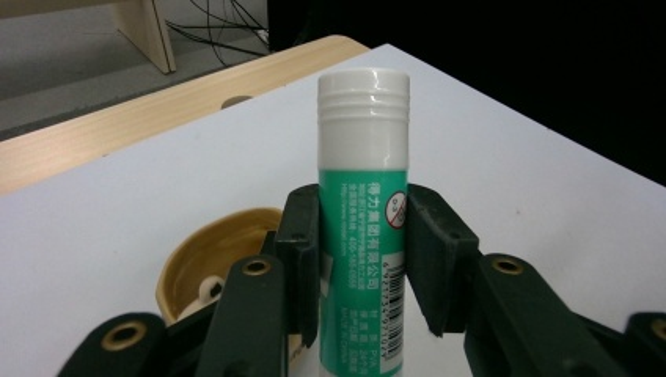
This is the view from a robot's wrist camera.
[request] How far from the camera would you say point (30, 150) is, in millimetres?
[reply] 314 millimetres
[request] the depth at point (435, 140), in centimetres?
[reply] 36.2 centimetres
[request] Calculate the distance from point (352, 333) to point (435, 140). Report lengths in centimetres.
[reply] 30.8 centimetres
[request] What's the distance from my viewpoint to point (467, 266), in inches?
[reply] 2.8 inches
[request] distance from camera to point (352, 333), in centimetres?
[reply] 8.6 centimetres
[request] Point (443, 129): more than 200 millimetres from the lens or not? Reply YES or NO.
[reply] YES
